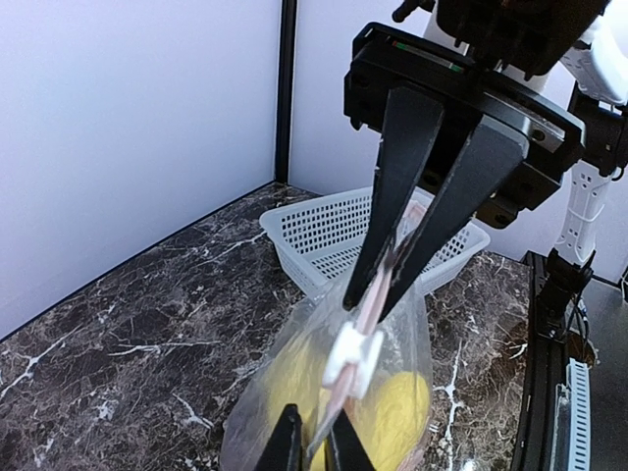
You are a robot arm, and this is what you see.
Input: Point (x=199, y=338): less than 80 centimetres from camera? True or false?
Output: True
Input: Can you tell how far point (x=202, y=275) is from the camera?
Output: 57.7 centimetres from the camera.
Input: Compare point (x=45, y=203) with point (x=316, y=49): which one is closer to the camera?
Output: Going with point (x=45, y=203).
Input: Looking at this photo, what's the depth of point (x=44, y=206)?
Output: Close to 43.7 centimetres.
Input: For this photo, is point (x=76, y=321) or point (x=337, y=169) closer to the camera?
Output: The nearer one is point (x=76, y=321).
